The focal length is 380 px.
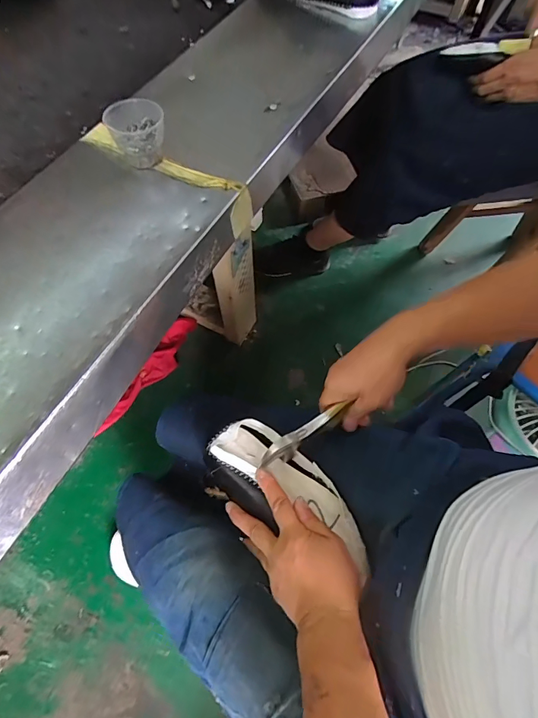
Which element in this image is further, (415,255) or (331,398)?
(415,255)

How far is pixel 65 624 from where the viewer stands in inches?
33.24

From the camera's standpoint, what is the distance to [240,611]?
1.256ft

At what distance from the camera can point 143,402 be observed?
105.5 centimetres

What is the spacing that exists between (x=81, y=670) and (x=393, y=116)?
134.1 cm

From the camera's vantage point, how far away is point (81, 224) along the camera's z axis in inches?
16.40

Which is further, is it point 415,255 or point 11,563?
point 415,255

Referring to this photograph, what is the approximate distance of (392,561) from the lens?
0.371 meters

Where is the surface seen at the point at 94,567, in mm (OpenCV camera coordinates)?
(-407, 488, 897)

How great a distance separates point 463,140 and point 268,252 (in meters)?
0.571

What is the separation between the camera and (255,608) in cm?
38.5

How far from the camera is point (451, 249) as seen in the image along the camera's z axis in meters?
1.257

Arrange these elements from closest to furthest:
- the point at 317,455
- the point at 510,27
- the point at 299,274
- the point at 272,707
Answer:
1. the point at 272,707
2. the point at 317,455
3. the point at 299,274
4. the point at 510,27

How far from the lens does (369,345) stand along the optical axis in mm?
406

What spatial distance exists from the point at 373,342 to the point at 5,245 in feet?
1.340

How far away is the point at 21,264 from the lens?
1.318 ft

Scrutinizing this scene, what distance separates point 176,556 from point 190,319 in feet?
2.441

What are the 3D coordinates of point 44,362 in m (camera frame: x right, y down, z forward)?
(-0.207, 0.003, 0.354)

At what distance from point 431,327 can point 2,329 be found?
41.7 cm

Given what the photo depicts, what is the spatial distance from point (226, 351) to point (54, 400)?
78.3cm

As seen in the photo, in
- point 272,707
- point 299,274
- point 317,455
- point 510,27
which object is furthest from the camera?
point 510,27

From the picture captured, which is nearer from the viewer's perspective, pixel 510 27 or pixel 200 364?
pixel 200 364

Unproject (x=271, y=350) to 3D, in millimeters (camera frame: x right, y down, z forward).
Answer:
(8, -24, 1129)
